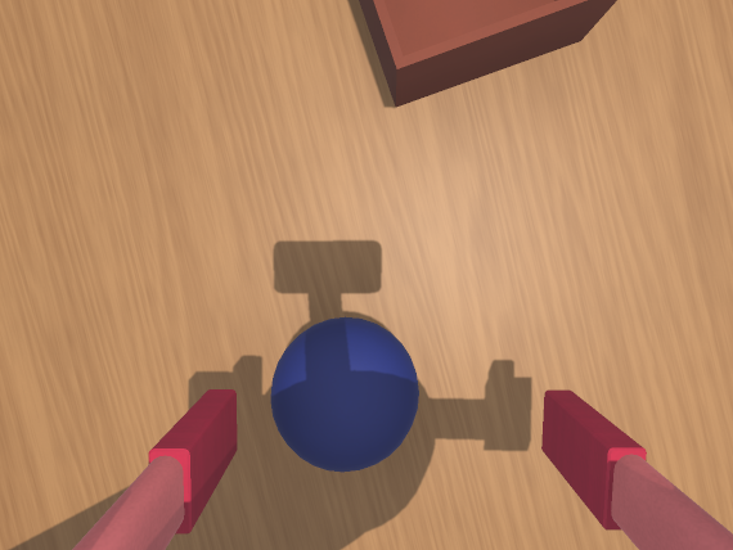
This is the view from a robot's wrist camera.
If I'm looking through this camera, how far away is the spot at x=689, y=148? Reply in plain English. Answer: The spot at x=689, y=148 is at a depth of 7.1 in.
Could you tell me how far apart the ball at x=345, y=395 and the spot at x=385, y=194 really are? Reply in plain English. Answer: The ball at x=345, y=395 and the spot at x=385, y=194 are 3.7 in apart.
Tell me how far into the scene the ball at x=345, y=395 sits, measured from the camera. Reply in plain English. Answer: In this image, the depth of the ball at x=345, y=395 is roughly 5.4 in.
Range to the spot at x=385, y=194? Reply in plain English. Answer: The spot at x=385, y=194 has a depth from the camera of 7.4 in.
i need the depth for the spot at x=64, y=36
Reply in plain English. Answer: The spot at x=64, y=36 lies at roughly 7.6 in from the camera.
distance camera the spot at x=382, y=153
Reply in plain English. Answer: From the viewpoint of this photo, the spot at x=382, y=153 is 7.4 in away.
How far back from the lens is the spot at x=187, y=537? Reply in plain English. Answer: From the lens, the spot at x=187, y=537 is about 8.0 in away.
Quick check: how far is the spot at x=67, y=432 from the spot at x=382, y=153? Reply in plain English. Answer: A string stretched from the spot at x=67, y=432 to the spot at x=382, y=153 would measure 7.9 in.
